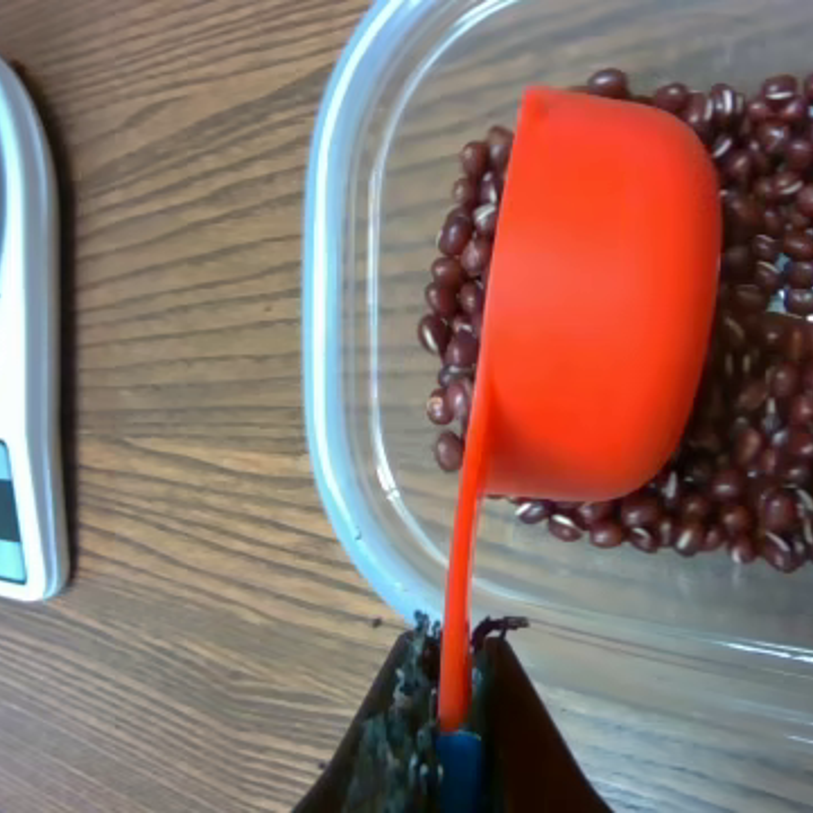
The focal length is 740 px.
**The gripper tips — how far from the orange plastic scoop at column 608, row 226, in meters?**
0.060

